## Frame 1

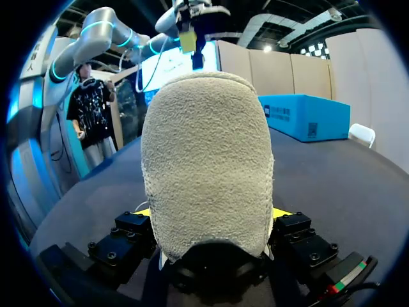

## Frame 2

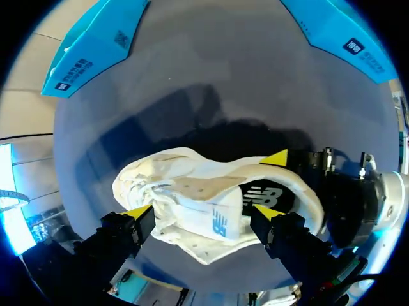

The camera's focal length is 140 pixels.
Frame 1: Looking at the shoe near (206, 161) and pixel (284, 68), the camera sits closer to the shoe near (206, 161).
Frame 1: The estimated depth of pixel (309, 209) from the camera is 4.8 inches.
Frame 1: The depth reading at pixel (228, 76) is 2.4 inches.
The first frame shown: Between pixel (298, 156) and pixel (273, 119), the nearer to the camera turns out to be pixel (298, 156).
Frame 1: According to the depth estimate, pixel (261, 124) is 2.5 inches from the camera.
